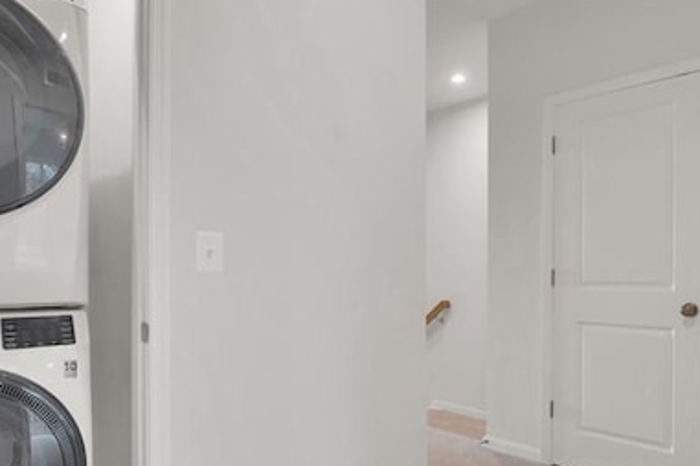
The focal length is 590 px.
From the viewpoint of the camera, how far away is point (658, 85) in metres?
2.77

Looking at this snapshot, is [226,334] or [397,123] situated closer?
[226,334]

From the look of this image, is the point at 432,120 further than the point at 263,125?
Yes

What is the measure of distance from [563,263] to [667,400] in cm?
83

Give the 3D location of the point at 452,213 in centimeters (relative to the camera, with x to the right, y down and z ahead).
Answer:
(81, -14, 468)

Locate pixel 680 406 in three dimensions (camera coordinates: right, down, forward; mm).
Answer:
(1492, 787, 2607)

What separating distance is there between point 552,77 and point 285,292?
212 centimetres

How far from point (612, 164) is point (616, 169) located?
3 cm

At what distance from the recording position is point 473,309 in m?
4.49

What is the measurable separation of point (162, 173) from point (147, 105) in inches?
7.1

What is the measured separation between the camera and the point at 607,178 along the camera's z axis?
2.93 meters

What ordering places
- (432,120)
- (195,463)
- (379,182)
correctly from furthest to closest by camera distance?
(432,120), (379,182), (195,463)

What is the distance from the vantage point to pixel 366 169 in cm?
209

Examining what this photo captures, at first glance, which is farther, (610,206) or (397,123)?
(610,206)

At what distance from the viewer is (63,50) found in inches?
61.0

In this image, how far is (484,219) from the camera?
4429 millimetres

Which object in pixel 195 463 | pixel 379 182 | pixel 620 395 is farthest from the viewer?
pixel 620 395

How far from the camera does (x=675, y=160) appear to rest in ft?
8.84

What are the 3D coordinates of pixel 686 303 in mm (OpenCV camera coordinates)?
(1505, 321, 2622)

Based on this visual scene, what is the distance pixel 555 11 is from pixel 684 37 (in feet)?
2.32

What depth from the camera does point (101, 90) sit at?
2.35 metres

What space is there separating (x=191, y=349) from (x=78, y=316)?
1.01ft

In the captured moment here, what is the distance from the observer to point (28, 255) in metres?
1.47
